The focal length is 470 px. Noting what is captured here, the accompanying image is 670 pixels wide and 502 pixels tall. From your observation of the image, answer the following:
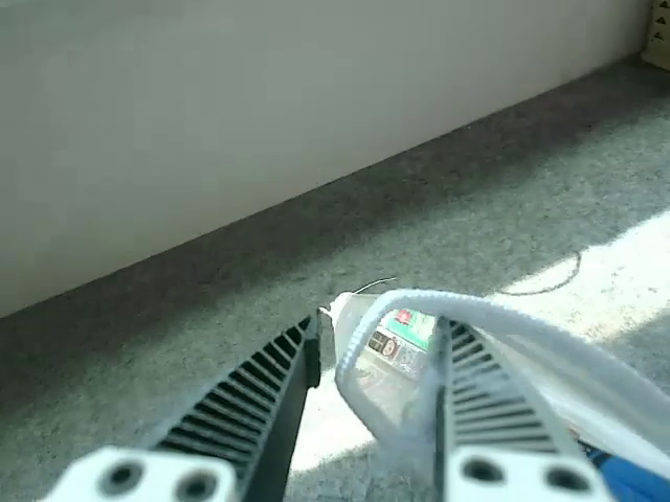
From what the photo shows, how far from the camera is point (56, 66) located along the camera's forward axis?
409 mm

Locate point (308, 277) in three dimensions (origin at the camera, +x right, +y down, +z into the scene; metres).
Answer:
(-0.028, 0.027, 0.486)

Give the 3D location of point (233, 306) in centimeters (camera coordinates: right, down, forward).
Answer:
(-10.3, 5.6, 48.1)

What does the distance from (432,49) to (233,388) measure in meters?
0.51

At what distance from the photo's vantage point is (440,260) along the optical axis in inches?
18.38

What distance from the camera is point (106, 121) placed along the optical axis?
0.46 metres

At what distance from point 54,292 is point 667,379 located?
595 mm

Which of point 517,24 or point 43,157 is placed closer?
point 43,157

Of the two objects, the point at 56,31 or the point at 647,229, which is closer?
the point at 56,31

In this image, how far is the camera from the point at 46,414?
43.5 centimetres

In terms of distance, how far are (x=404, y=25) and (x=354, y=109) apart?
98 mm

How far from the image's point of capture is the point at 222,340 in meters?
0.45

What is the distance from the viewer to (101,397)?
0.44m

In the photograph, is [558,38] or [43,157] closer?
[43,157]

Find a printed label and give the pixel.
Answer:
(403, 329)

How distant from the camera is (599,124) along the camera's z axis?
0.57 meters

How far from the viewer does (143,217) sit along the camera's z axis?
0.53 m

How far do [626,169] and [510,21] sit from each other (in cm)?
20.9
